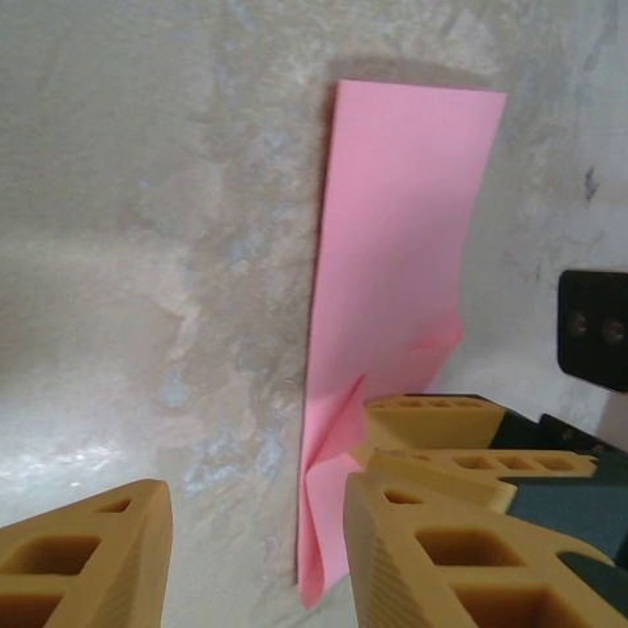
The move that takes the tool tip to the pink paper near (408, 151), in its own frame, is two inches right, two inches up and four inches forward.
